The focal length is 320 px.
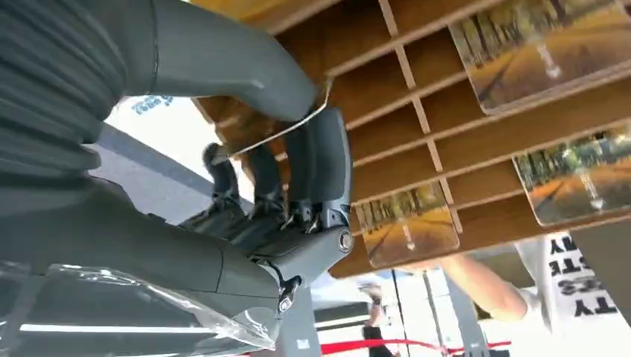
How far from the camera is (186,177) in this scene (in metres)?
1.66

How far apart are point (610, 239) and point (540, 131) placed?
19.7 centimetres

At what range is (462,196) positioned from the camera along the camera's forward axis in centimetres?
18.2

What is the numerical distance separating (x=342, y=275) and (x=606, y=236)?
0.778ft

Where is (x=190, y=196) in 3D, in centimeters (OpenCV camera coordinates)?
(-70.9, 9.1, 181.7)

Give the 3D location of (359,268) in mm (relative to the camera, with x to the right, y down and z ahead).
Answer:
(29, 60, 219)

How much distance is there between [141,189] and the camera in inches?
66.48

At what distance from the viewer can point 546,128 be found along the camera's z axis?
0.15 m

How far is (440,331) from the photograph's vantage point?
3318 mm

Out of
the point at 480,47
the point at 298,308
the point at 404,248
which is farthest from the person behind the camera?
the point at 298,308

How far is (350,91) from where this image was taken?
0.16 m

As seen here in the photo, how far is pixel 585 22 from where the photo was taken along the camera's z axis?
0.12 metres

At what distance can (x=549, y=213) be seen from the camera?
0.16 meters

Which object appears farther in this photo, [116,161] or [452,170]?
[116,161]

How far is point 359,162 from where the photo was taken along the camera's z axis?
0.17 m

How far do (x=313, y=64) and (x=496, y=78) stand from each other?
78mm

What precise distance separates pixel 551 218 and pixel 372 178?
9.3 centimetres

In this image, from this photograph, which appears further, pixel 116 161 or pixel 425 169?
pixel 116 161

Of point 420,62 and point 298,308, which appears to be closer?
point 420,62

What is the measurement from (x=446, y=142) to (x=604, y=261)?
0.20 metres

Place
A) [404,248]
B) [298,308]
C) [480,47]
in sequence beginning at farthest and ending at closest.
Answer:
1. [298,308]
2. [404,248]
3. [480,47]

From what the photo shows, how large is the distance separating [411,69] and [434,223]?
87 mm

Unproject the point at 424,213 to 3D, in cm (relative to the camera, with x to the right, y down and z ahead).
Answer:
(6.3, 1.9, 18.6)
